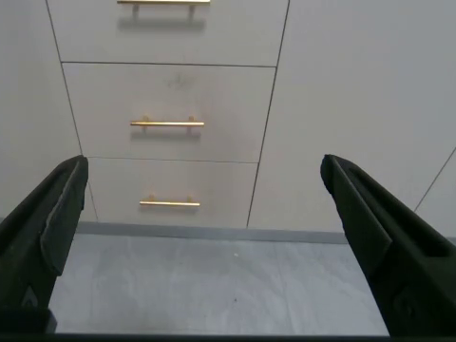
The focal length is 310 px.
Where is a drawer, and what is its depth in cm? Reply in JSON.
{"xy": [226, 32], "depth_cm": 53.4}
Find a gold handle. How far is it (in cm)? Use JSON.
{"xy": [150, 200], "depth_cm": 80.7}
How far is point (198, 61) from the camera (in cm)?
56.9
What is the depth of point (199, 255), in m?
0.889
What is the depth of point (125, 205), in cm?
82.5
